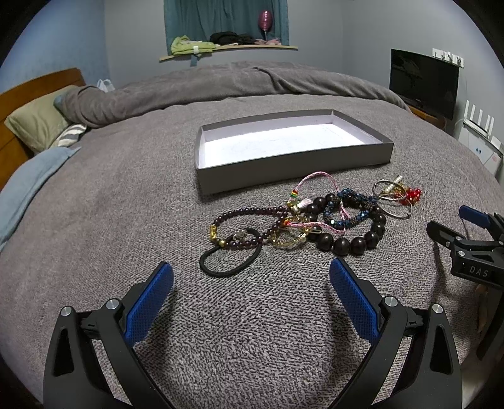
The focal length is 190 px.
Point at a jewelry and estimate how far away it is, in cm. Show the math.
Pixel: (280, 212)
Edges: (209, 233), (283, 222)
Apparent span = sqrt((283 - 209)**2 + (233 - 222)**2) = 75 px
Physical span ~ 6.6 cm
Depth = focal length * physical span / apparent span = 190 * 6.6 / 75 = 16.7 cm
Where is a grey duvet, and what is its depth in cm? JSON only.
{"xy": [268, 335], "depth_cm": 9.7}
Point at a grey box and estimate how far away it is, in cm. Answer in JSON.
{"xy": [217, 178], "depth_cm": 21.1}
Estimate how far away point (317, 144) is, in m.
0.308
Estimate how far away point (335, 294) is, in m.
0.113
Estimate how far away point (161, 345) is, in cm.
9.0
